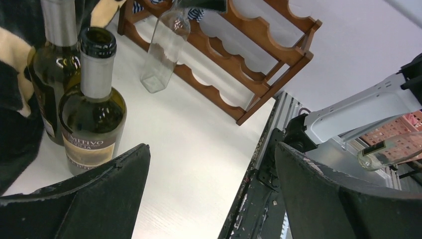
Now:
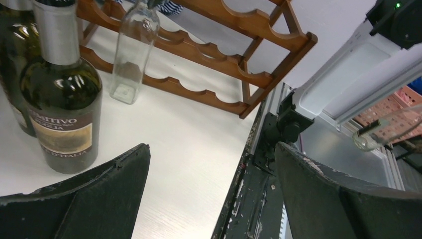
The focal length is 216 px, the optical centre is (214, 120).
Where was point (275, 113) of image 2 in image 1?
[282, 129]
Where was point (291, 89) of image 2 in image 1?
[300, 106]
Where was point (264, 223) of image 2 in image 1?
[264, 238]
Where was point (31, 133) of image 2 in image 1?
[58, 143]
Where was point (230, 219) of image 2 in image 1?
[232, 232]
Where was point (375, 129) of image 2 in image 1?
[381, 150]
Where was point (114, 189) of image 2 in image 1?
on the gripper
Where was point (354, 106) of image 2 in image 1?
hidden
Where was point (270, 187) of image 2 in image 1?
[272, 203]
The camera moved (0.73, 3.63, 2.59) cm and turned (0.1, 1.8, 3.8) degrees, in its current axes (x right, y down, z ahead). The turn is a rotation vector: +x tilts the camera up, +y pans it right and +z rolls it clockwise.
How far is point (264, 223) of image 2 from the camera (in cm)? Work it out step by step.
Match in image 1: (264, 238)
Lens distortion: small
Corrected for the turn = (264, 238) rotated by (-0.1, -1.8, -3.8) degrees = (265, 234)
Disparity in y = 234 - 223 = 11 px
Pixels from centre = 234 - 120 = 114 px
Depth = (focal length · move down - pixels from centre · move ahead) / disparity = (216 · 3.63 - 114 · 2.59) / 11 = (784.08 - 295.26) / 11 = 488.82 / 11 = 44.4 cm
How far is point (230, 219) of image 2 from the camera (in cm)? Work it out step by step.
Match in image 1: (232, 232)
Lens distortion: small
Corrected for the turn = (232, 232) rotated by (-0.1, -1.8, -3.8) degrees = (233, 231)
Disparity in y = 231 - 219 = 12 px
Pixels from centre = 231 - 120 = 111 px
Depth = (focal length · move down - pixels from centre · move ahead) / disparity = (216 · 3.63 - 111 · 2.59) / 12 = (784.08 - 287.49) / 12 = 496.59 / 12 = 41.4 cm
